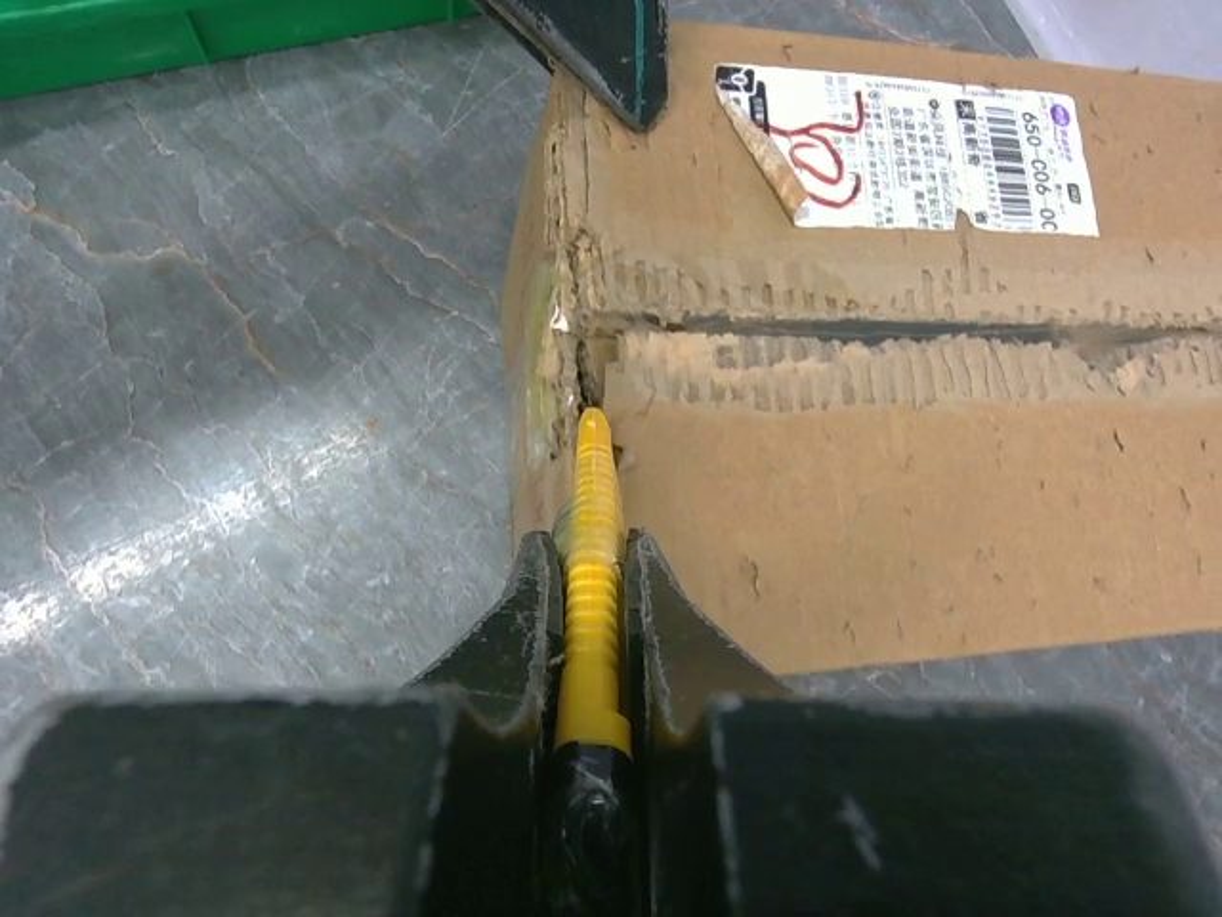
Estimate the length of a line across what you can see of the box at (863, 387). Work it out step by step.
Real size ≈ 18.7 cm
Edge pixels: (863, 42), (863, 663)
Size in the image = 663 - 42 = 621 px
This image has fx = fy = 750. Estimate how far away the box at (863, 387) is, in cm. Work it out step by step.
Distance from the camera = focal length × real size / size in the image = 750 × 18.7 / 621 = 22.6 cm
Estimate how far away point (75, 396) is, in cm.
33.7
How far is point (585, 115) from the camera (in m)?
0.20
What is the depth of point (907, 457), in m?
0.21
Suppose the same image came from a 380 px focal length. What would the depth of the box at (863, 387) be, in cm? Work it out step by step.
Distance from the camera = focal length × real size / size in the image = 380 × 18.7 / 621 = 11.4 cm
